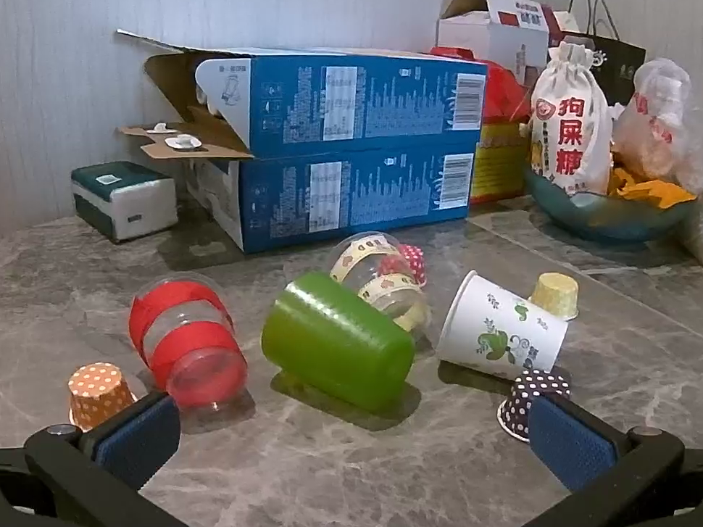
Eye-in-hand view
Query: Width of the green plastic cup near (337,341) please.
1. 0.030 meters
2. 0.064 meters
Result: 2
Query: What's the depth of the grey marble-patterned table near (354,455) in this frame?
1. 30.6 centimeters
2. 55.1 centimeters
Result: 1
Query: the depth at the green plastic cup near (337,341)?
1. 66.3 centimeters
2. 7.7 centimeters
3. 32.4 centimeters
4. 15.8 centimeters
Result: 3
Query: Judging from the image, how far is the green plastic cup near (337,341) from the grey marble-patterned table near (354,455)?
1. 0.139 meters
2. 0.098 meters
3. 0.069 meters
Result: 3
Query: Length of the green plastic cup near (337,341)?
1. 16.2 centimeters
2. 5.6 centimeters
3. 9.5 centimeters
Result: 3
